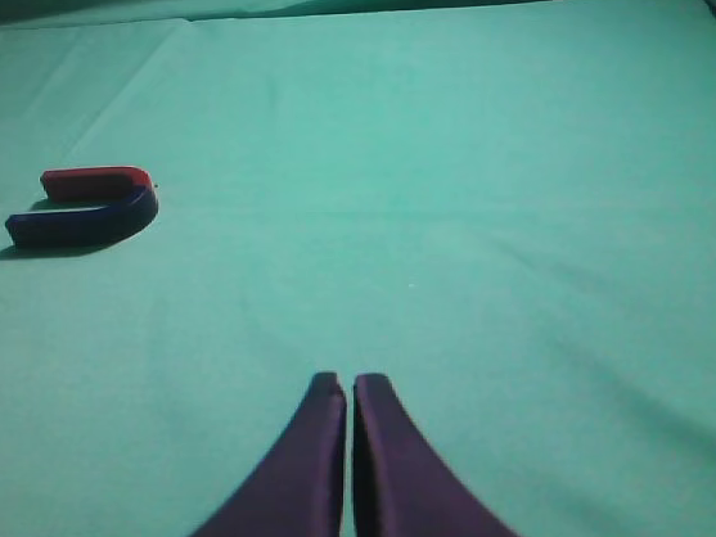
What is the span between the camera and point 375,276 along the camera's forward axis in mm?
337

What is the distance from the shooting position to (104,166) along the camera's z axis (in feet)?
1.471

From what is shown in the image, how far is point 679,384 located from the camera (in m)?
0.272

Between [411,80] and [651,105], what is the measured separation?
17.7 cm

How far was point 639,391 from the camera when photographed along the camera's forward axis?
0.272 m

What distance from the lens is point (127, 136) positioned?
47.8cm

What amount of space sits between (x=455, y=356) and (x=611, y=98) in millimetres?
264

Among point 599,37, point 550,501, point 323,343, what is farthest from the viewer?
point 599,37

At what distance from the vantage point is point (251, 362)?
299mm

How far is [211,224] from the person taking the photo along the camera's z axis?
0.384m

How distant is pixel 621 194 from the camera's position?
0.369 m

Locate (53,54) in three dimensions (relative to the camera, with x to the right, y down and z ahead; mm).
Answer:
(-301, -212, 613)

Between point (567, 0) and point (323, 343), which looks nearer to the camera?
point (323, 343)

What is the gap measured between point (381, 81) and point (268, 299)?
0.253 m

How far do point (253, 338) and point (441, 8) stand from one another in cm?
43.1

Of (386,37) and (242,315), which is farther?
(386,37)

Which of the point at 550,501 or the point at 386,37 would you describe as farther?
the point at 386,37

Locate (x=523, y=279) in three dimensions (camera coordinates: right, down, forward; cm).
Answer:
(8.5, 0.5, 32.7)

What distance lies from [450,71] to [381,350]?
29.6 cm

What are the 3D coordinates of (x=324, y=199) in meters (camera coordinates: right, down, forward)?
(-0.021, -0.043, 0.393)

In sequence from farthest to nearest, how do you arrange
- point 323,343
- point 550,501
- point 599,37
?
point 599,37 > point 323,343 > point 550,501

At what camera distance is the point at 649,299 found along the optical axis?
12.16 inches

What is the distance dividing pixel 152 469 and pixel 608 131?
0.342m
